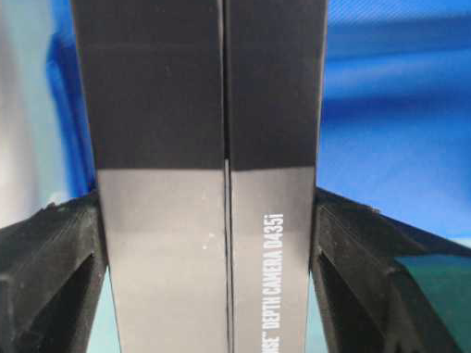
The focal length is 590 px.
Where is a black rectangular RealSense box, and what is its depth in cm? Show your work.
Location: (202, 53)
Edge pixels: (96, 170), (314, 170)
Apparent size = 314 - 96 = 218 px
True size ≈ 5.1 cm
Distance from the camera = focal length × true size / apparent size = 590 × 5.1 / 218 = 13.8 cm
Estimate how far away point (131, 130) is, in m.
0.134
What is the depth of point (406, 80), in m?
0.235
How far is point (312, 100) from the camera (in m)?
0.132
